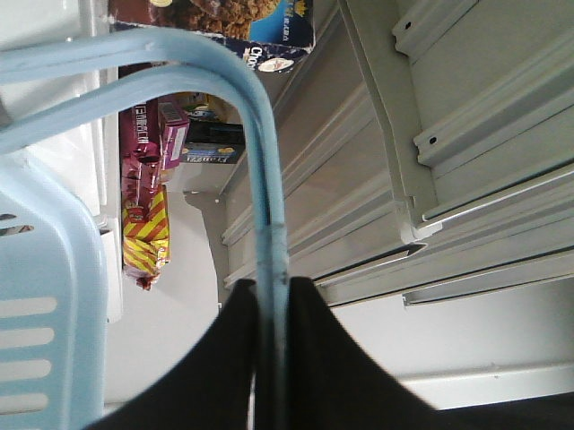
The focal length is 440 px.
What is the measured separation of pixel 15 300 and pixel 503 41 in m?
0.37

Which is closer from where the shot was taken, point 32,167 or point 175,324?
point 32,167

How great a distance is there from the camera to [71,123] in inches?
6.53

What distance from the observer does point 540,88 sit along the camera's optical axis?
0.976 feet

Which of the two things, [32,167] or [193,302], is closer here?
[32,167]

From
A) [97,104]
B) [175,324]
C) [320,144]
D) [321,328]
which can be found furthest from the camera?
[175,324]

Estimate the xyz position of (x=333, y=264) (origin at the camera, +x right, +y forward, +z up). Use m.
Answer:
(0.078, 0.628, -0.096)

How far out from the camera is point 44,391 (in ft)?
0.72

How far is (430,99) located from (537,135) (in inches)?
5.00

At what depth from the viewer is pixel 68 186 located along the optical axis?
0.26 meters

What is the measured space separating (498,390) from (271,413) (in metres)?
1.96

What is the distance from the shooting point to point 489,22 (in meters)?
0.35

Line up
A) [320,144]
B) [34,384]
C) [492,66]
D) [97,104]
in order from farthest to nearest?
1. [320,144]
2. [492,66]
3. [34,384]
4. [97,104]

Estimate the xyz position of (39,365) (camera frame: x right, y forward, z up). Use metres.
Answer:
(-0.120, 0.223, -0.084)

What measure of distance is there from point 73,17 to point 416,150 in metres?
0.35

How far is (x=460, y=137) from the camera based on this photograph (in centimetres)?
37.2

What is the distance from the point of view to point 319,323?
9.1 centimetres

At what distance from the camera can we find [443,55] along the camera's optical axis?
16.10 inches

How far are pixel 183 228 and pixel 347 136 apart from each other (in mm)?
982

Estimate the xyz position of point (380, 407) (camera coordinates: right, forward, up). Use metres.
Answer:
(0.015, 0.064, -0.030)

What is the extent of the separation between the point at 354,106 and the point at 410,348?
1322 millimetres

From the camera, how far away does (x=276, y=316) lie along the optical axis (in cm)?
9.5

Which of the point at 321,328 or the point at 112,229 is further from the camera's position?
the point at 112,229
